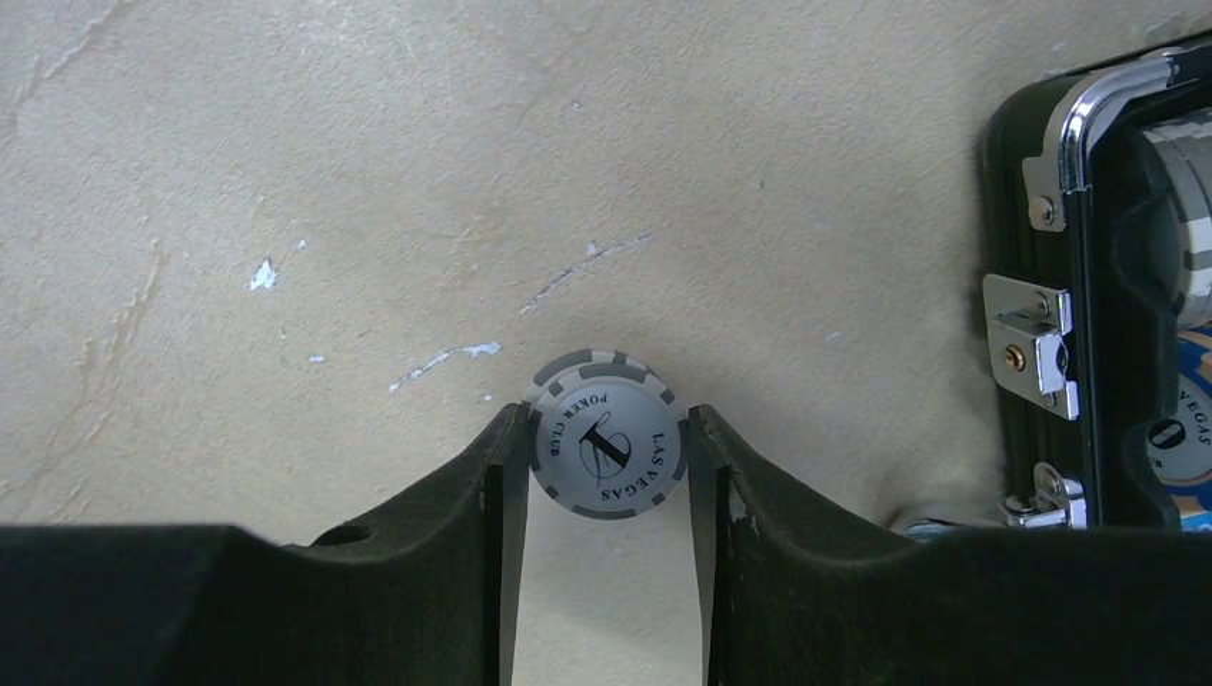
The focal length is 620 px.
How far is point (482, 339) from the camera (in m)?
0.153
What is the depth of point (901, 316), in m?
0.154
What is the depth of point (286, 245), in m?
0.145
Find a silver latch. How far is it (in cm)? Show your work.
Pixel: (1028, 310)
Edges: (1026, 282), (1035, 403)
Size in the image = √((1035 − 1026)² + (403 − 282)²) = 121 px
Actual size ≈ 2.7 cm
Depth = focal length × actual size ÷ size in the image = 620 × 2.7 ÷ 121 = 13.8 cm
